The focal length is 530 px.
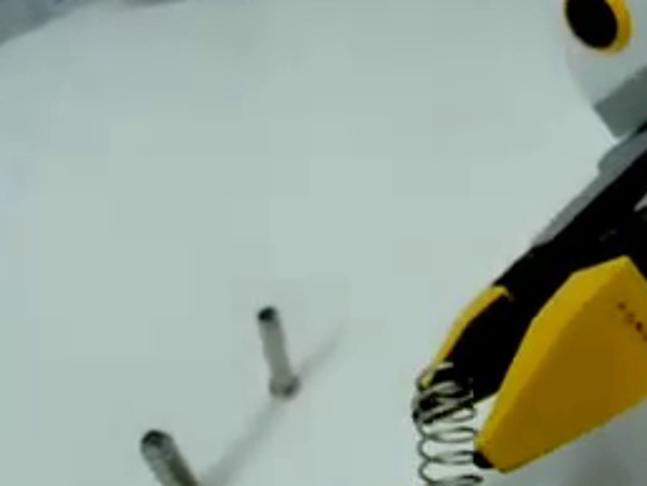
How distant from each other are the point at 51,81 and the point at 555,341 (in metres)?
0.76

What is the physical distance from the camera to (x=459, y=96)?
0.56 meters

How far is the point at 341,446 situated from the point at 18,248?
1.014ft

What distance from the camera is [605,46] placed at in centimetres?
14.8

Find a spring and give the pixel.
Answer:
[444, 449]

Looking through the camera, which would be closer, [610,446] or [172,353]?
[610,446]

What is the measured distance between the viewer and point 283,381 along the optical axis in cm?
27.1

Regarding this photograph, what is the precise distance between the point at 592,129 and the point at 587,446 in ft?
1.24

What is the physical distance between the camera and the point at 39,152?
50.8cm

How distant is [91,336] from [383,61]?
48.1cm

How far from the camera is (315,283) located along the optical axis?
34.4cm

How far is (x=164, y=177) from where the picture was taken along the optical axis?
0.45 meters

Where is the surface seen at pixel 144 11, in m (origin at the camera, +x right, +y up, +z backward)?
(-0.362, 0.435, -0.924)

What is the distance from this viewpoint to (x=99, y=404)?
0.28 m

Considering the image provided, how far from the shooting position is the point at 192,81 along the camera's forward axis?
615 mm

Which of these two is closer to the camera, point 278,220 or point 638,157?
point 638,157

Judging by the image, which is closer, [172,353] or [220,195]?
[172,353]

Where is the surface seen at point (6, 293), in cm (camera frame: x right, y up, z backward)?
(-24.1, -3.5, -35.0)
